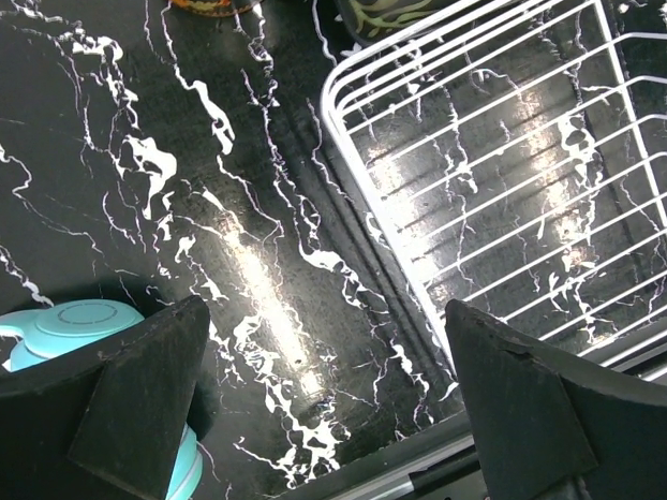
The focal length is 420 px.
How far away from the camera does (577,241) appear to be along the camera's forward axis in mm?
341

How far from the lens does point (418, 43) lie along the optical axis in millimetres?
232

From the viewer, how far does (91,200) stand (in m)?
0.294

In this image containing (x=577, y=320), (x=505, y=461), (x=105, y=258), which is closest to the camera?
(x=505, y=461)

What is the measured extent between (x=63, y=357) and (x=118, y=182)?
0.786ft

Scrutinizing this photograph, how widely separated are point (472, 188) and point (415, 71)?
0.097m

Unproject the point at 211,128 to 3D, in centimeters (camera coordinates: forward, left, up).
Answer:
(29.4, 8.6, 8.6)

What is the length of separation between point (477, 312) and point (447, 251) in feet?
0.692

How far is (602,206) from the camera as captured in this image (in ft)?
1.106

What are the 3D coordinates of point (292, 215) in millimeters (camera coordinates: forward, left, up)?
(312, 31, 26)

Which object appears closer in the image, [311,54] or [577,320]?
[311,54]

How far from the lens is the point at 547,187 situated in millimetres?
329

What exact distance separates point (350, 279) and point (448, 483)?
21.2 centimetres

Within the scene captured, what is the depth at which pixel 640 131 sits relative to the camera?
32.8 cm

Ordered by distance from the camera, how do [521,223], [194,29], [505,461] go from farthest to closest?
[521,223]
[194,29]
[505,461]

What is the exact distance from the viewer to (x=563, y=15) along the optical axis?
304 millimetres

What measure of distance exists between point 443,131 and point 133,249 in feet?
0.801

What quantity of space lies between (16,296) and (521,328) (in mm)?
394

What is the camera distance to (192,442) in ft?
0.976

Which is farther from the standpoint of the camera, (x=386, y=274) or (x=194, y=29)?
(x=386, y=274)

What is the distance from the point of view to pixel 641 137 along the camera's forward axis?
0.329 meters

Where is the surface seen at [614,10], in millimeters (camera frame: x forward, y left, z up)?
(308, -209, 178)
